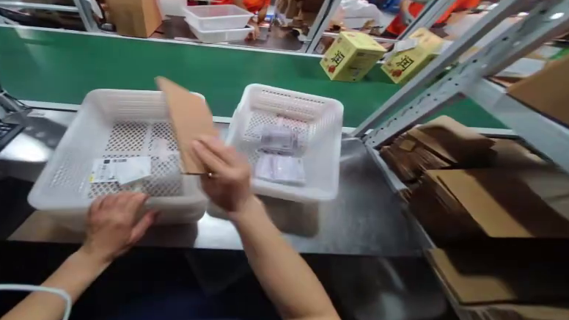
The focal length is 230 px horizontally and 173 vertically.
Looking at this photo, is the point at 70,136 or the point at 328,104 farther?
the point at 328,104

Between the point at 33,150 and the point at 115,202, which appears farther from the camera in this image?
the point at 33,150

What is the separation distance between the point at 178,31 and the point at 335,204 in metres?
2.938

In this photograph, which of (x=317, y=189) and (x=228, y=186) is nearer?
(x=228, y=186)

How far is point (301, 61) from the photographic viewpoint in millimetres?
1453

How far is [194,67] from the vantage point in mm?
1569

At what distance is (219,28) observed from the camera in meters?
1.229

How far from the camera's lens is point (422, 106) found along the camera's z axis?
86.8cm

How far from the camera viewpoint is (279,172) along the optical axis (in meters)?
0.719

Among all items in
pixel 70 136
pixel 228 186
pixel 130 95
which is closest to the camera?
pixel 228 186

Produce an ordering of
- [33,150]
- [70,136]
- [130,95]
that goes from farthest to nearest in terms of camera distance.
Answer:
[33,150], [130,95], [70,136]

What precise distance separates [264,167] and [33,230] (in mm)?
646

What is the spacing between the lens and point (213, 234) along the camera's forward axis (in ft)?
2.301

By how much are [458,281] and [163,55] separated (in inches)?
77.79

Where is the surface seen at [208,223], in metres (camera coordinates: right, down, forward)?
(-0.222, 0.238, 0.697)

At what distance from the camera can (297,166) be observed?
75.3cm

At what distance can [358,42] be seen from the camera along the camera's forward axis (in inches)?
47.69

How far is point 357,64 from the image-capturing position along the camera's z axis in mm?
1253

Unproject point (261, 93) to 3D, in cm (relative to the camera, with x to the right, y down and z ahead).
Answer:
(-6.9, -28.2, 72.8)

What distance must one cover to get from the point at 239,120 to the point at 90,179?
44.6 centimetres

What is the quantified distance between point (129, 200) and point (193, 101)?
0.241m

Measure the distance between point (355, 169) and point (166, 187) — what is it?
0.728 m

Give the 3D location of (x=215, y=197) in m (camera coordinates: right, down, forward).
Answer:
(-0.096, 0.069, 0.330)
